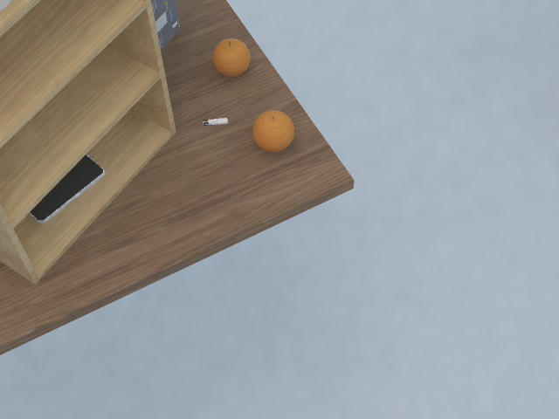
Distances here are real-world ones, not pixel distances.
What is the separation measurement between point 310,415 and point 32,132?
1188mm

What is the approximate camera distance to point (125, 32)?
57.40 inches

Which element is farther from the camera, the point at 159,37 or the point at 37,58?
the point at 159,37

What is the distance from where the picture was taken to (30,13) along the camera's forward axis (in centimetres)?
134.6

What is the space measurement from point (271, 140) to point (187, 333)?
1.013 meters

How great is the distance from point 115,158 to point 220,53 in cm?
27.2

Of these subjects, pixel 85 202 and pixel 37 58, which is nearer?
pixel 37 58

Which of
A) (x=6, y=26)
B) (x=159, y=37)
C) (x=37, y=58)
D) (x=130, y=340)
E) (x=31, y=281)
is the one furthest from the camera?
(x=130, y=340)

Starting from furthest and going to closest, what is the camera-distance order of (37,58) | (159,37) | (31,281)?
(159,37), (31,281), (37,58)

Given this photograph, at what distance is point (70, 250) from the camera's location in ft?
4.963

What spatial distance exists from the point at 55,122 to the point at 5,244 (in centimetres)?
20.7

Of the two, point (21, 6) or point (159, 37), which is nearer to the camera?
point (21, 6)

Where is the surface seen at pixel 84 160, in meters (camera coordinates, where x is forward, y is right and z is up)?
(1.587, -0.340, 0.086)

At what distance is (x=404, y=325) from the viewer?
2440mm

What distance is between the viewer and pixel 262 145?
62.11 inches

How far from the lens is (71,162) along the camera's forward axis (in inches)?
55.02

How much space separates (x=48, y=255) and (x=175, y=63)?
1.506 feet

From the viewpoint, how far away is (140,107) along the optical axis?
1.627m

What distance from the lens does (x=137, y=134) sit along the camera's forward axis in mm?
1624

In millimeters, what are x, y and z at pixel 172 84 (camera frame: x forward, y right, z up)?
(1700, -200, 234)

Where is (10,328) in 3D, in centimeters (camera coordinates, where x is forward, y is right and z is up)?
(143.9, -42.6, -18.9)

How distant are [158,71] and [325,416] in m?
1.158

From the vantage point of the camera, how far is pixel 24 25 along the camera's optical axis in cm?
133.3
